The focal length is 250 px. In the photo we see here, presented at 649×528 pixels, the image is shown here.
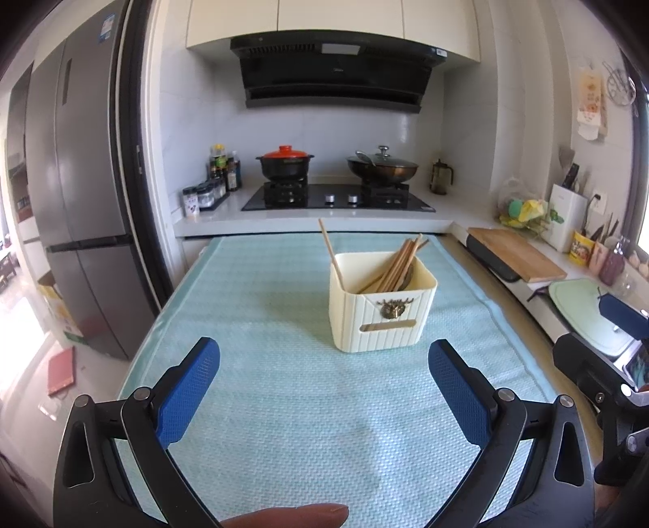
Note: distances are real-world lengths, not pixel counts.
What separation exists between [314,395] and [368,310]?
152 mm

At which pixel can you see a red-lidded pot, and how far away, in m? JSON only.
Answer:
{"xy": [285, 163], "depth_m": 0.938}

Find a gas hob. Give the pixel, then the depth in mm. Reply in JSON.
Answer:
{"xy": [339, 199], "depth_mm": 992}

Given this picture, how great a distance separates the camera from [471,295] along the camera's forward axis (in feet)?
1.80

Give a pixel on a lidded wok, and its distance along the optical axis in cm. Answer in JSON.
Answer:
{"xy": [382, 167], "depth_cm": 90.3}

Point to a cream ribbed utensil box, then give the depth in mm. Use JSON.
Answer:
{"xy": [381, 313], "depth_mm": 366}

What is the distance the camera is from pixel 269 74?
870 mm

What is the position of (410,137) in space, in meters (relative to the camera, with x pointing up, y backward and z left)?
(0.731, -1.193, -0.488)

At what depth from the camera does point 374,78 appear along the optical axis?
0.90m

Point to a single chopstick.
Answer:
[332, 254]

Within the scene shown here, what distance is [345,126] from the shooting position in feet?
3.83

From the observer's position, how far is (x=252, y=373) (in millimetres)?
369

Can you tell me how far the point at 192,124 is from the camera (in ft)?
2.79

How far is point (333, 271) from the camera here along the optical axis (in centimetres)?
40.9

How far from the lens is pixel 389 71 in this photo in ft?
2.85

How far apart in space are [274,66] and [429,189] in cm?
106.5

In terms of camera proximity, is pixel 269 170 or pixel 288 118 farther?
pixel 288 118

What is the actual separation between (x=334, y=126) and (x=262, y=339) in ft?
3.77

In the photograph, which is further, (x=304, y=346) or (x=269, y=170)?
(x=269, y=170)

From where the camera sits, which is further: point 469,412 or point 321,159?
point 321,159

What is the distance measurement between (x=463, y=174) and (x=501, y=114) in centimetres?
39.7

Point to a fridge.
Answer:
[81, 203]

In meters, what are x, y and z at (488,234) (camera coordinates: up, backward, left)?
(0.112, -0.682, -0.543)
